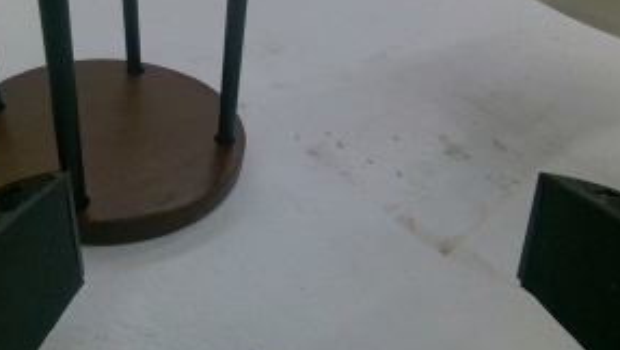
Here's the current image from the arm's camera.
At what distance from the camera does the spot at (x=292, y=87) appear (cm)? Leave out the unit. 25.8
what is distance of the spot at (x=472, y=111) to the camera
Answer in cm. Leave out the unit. 28.5
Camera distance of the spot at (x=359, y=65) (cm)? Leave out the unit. 29.9
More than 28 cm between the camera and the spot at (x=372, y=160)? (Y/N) N
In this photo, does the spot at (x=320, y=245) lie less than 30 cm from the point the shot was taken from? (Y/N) Y
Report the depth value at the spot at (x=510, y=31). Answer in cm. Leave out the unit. 42.5
